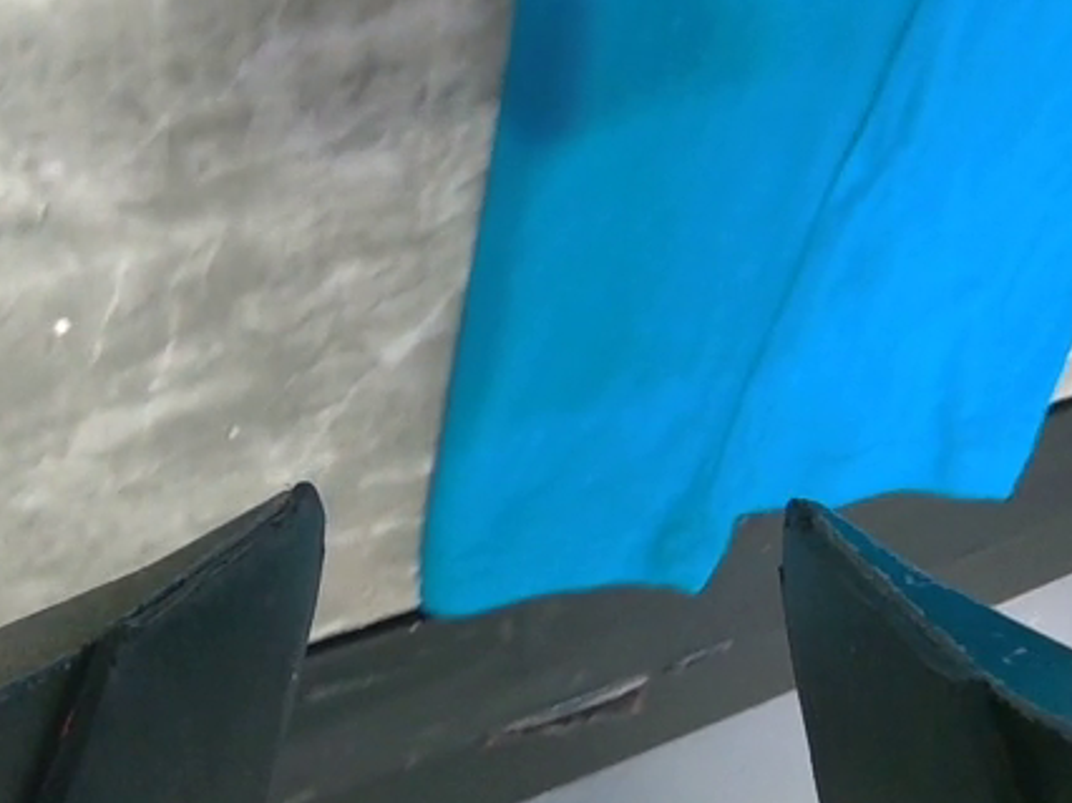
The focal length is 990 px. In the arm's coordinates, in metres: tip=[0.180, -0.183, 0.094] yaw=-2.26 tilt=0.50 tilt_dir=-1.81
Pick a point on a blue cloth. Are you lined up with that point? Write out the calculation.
Blue cloth: at (861, 51)
Going straight down, the gripper lands at: (385, 253)
Offset right in the picture ≈ 0.116 m
Offset up in the picture ≈ 0.028 m
Picture right, in the arm's axes = (cos(yaw), sin(yaw)) = (cos(-2.26), sin(-2.26)) = (-0.636, -0.772)
Picture up, in the arm's axes = (-sin(yaw), cos(yaw)) = (0.772, -0.636)
Move = offset right * picture right + offset up * picture up = 0.116 * (-0.636, -0.772) + 0.028 * (0.772, -0.636) = (-0.052, -0.107) m
Goal = tip + move = (0.180, -0.183) + (-0.052, -0.107) = (0.128, -0.290) m
Length of the move = sqrt((-0.052)^2 + (-0.107)^2) = 0.119 m
Lined up (within 0.02 m)? 0.119 >= 0.02, so no
